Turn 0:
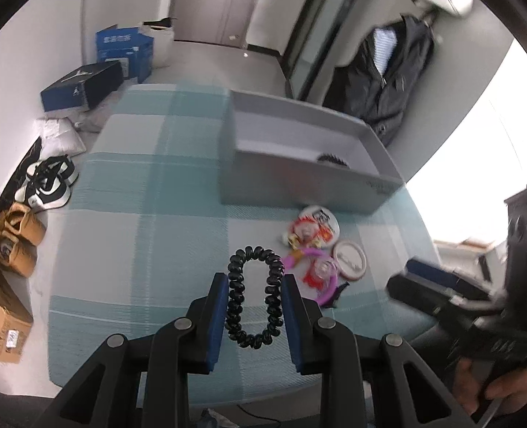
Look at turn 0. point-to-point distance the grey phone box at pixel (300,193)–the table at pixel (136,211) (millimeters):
142
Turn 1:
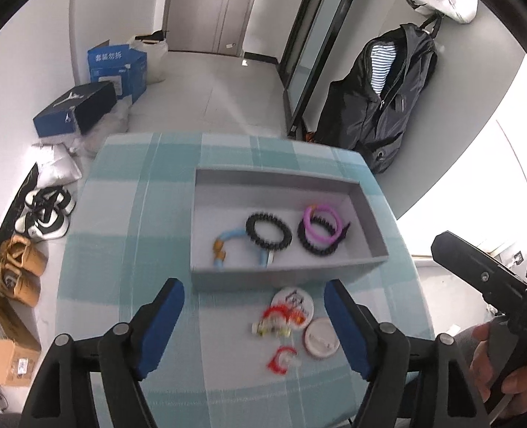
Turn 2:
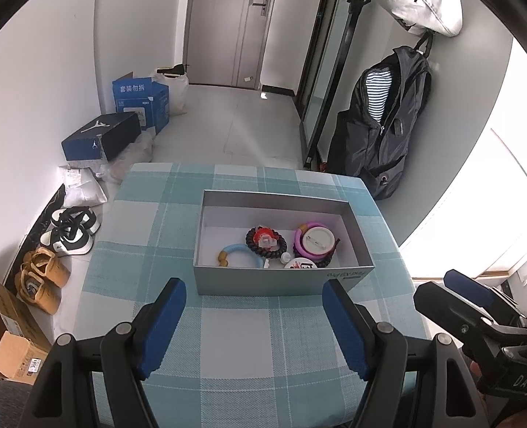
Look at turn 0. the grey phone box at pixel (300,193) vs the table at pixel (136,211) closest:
table
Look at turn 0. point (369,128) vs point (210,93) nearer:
point (369,128)
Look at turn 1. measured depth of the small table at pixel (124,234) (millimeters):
197
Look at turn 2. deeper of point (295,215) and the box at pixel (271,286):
point (295,215)
